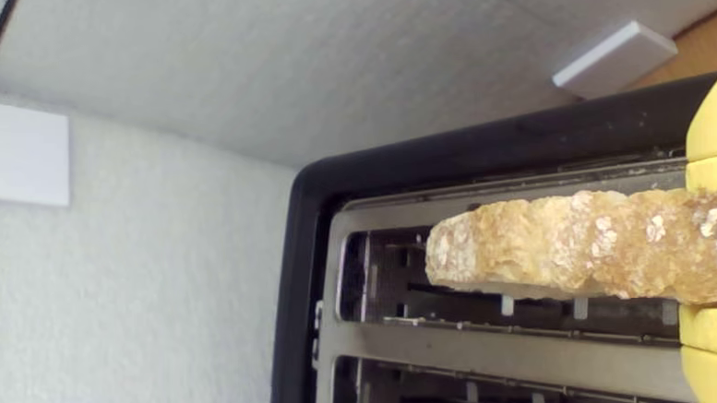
Prompt: Would the point at <260, 191> be more than 96 centimetres from the camera in this shot?
Response: no

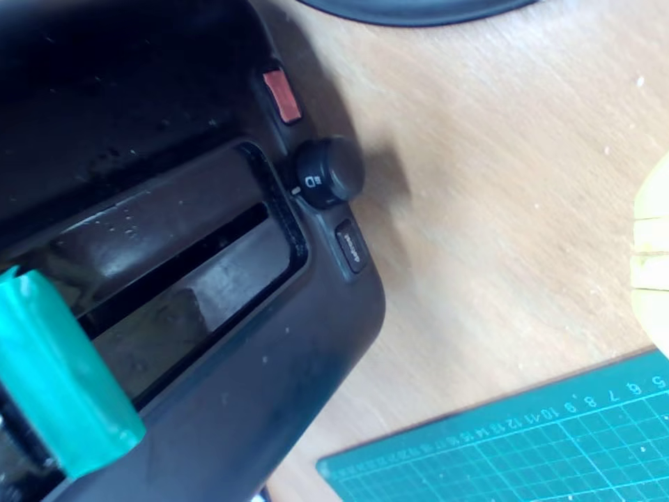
Prompt: Would the point at <54, 119> be more than 40 centimetres from the camera in this shot?
Response: no

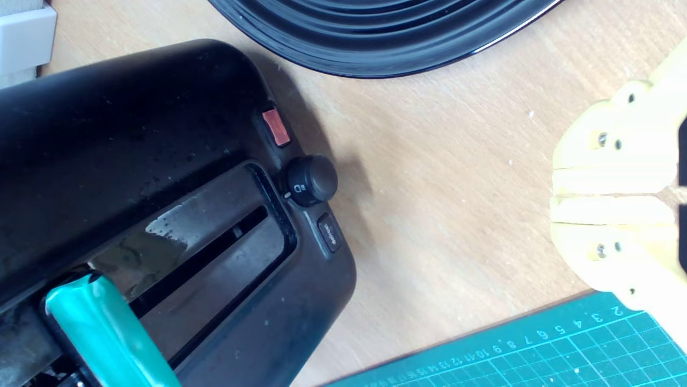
Prompt: Would the point at <144, 302> be more than 9 centimetres from the camera in this shot?
Response: yes

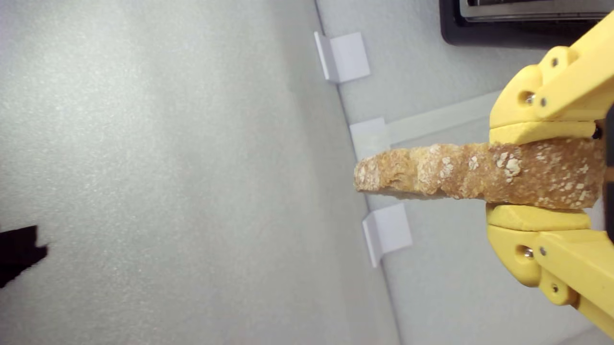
Prompt: Would the point at <225, 99> be more than 20 centimetres from the camera in this shot?
Response: yes

